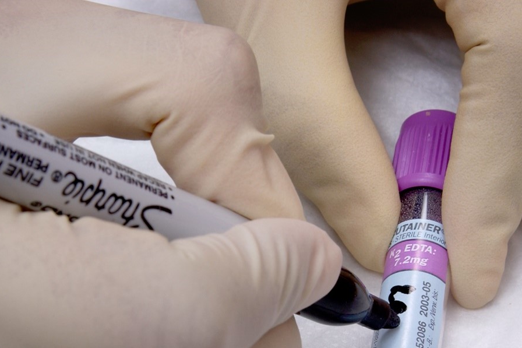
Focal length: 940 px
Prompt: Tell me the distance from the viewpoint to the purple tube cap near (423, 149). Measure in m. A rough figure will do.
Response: Roughly 0.20 metres from the viewpoint.

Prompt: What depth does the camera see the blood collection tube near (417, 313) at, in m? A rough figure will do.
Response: It's 0.19 metres away.

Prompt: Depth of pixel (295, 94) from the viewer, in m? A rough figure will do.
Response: About 0.20 metres from the camera.

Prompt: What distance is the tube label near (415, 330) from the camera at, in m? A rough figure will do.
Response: About 0.18 metres.

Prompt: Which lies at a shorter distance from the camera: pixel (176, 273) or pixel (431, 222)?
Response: pixel (176, 273)

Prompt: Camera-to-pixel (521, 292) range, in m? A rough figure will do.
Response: The camera is 0.20 metres from pixel (521, 292).

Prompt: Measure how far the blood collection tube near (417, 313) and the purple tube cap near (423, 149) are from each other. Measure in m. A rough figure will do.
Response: Around 0.04 metres.

